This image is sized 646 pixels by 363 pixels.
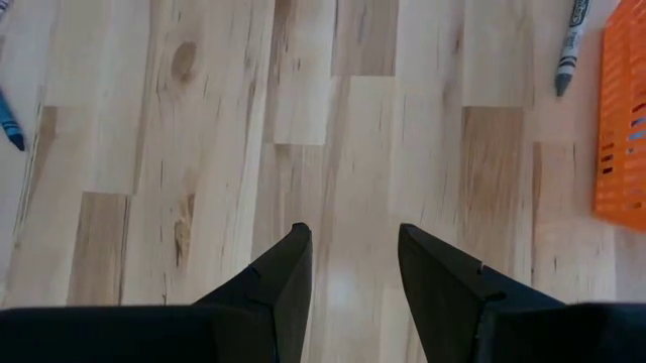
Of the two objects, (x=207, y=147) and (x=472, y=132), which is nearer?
(x=472, y=132)

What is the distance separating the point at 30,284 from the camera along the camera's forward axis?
9.22 inches

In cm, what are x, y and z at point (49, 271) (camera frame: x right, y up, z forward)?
(-20.2, -6.6, 23.4)

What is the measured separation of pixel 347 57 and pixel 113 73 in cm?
17.7

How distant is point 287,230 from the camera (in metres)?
0.22

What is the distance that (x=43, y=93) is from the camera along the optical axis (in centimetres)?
25.0

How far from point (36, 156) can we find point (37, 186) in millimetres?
23

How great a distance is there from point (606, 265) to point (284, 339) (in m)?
0.22

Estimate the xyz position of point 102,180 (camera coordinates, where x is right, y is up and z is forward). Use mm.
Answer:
(-166, 0, 236)

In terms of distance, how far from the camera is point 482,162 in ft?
0.68

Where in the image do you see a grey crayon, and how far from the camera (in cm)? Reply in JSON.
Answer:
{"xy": [570, 45], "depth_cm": 20.5}

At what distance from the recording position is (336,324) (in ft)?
0.68

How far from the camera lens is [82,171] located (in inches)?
9.40

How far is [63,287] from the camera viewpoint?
23.1cm

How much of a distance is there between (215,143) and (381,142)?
0.12 metres

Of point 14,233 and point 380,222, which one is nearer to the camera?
point 380,222

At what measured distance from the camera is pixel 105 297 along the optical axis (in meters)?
0.23
